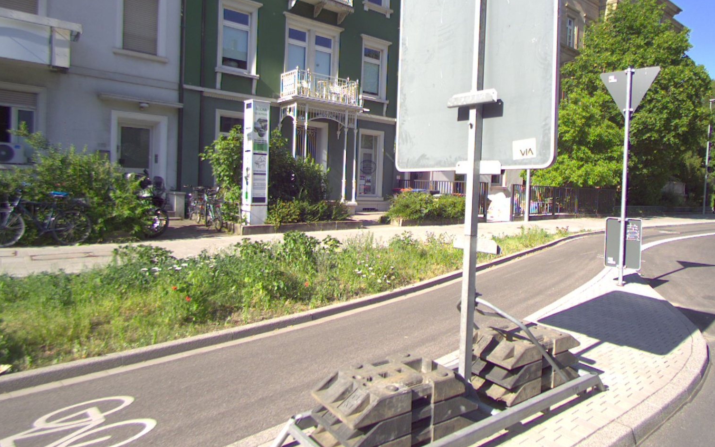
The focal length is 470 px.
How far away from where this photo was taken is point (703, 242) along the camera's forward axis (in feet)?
48.6

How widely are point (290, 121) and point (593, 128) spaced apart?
606 inches

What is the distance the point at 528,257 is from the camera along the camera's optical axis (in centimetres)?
1025

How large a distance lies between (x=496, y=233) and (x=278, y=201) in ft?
22.1

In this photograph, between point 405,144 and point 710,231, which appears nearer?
point 405,144

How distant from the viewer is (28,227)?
9551 millimetres

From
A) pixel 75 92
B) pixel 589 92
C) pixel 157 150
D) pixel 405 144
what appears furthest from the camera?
pixel 589 92

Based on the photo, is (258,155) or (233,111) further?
(233,111)

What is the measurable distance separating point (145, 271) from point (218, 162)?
781 cm

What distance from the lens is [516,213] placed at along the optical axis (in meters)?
20.1

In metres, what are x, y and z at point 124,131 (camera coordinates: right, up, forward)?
(-7.49, 2.87, 15.55)

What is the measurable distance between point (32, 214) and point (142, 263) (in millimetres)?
4157

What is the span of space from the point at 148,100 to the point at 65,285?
33.8 feet

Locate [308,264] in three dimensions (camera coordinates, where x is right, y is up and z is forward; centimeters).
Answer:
(-77, -62, 759)

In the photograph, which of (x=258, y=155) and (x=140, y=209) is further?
(x=258, y=155)

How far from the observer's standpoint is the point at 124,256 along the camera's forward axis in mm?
7246

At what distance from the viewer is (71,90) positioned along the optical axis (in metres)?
14.1

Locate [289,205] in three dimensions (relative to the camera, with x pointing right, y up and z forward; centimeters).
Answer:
(-193, 52, 1362)

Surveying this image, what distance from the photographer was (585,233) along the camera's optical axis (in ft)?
52.0

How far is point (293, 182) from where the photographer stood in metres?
14.4

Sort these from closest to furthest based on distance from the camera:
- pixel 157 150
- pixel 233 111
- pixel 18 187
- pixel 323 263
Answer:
pixel 323 263 < pixel 18 187 < pixel 157 150 < pixel 233 111

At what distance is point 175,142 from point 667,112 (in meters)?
23.5

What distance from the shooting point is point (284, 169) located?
1460cm
